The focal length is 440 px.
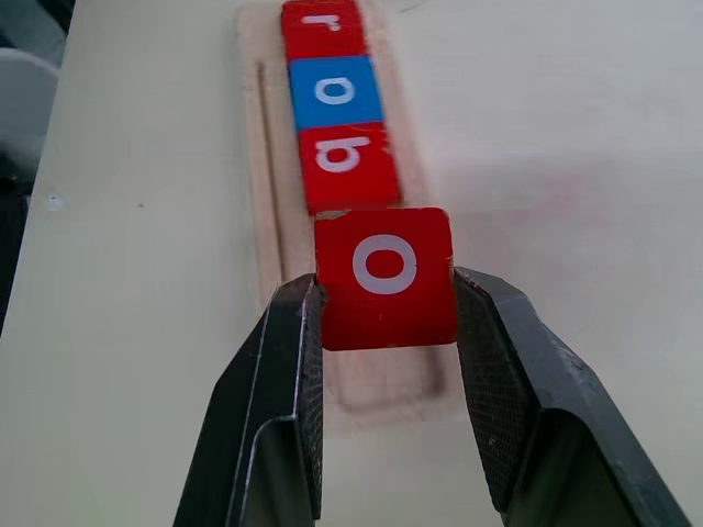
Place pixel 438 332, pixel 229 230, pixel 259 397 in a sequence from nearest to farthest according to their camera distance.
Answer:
pixel 259 397 → pixel 438 332 → pixel 229 230

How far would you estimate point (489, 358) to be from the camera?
73 millimetres

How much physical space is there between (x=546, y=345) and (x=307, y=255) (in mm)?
86

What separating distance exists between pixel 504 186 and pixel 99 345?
0.148 meters

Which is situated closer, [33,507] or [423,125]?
[33,507]

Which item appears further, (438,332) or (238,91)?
(238,91)

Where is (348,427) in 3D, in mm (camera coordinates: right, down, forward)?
(0, 47, 122)

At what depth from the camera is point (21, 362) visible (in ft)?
0.424

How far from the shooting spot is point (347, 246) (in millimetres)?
98

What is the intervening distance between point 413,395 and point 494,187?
0.271 feet

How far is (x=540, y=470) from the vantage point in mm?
61

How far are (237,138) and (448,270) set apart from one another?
0.099 meters

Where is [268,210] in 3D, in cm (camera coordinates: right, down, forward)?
(-2.6, -1.8, 14.5)

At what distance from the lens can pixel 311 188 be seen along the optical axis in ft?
0.470

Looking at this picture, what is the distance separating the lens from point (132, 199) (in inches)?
5.88

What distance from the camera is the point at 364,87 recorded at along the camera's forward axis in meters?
0.159

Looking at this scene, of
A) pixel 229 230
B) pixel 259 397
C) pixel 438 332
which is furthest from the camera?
pixel 229 230

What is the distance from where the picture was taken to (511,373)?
6.3 cm

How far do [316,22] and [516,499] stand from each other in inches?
6.77

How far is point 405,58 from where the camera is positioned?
0.180 meters

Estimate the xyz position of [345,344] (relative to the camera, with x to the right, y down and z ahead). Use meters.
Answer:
(0.000, 0.018, 0.096)

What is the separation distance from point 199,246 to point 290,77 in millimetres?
71

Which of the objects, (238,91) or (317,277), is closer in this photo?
(317,277)
